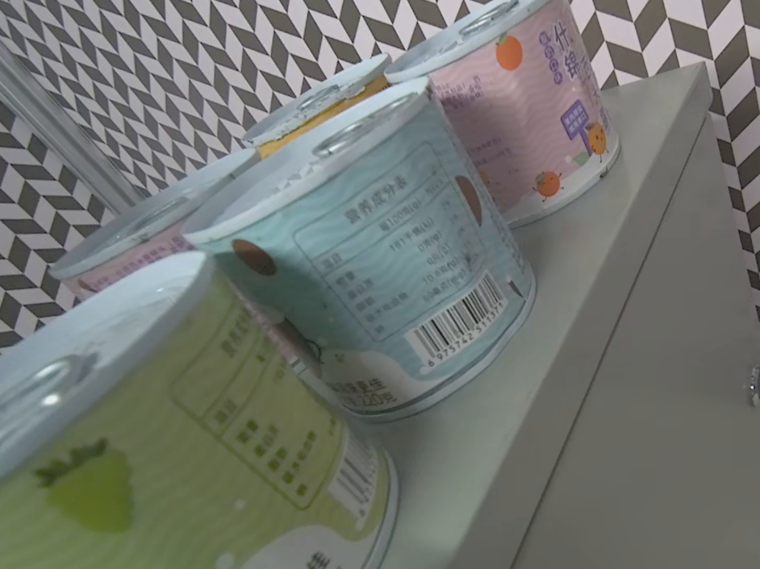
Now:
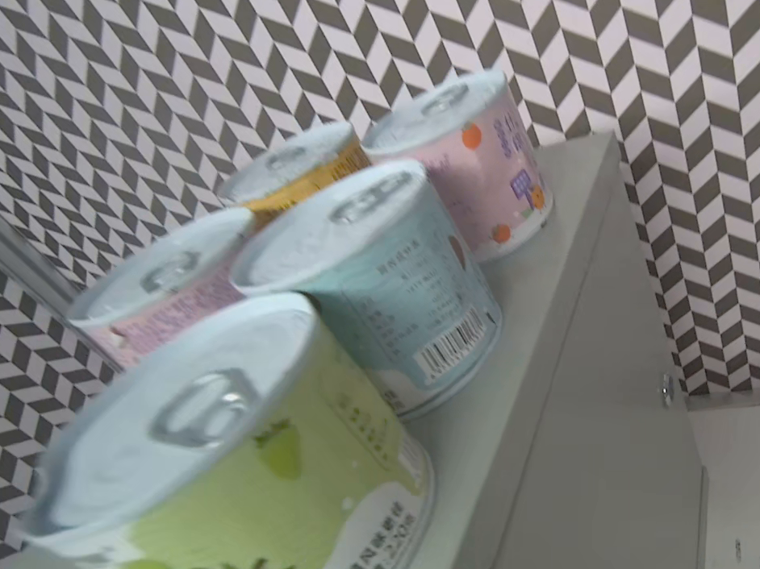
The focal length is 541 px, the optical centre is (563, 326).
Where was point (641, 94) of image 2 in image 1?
[745, 29]
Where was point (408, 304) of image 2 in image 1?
[390, 264]
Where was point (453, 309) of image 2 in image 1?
[457, 275]
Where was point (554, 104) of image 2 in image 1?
[640, 45]
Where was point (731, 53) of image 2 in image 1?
out of view
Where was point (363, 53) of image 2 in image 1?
out of view
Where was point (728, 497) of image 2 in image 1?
out of view
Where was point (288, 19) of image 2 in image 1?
out of view
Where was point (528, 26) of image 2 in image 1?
out of view
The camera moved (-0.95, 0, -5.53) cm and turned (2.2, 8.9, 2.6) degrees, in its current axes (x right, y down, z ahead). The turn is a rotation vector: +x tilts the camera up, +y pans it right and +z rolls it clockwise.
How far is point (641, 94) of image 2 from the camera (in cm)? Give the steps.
In image 1: (745, 29)
Lens distortion: small, but non-square pixels can throw off triangulation
Estimated depth ≈ 42.6 cm
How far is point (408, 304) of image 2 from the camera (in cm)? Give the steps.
In image 1: (390, 264)
Lens distortion: small
Corrected for the turn = (390, 264) rotated by (-2.2, -8.9, -2.6) degrees = (290, 292)
Parallax in x = 290 - 408 = -118 px
Pixels from centre = 290 - 563 = -273 px
Depth = (focal length * move right - pixels from centre * move ahead) / parallax = (541 * (-0.95) - (-273) * (-5.53)) / (-118) = (-513.95 - 1509.69) / (-118) = -2023.64 / (-118) = 17.1 cm
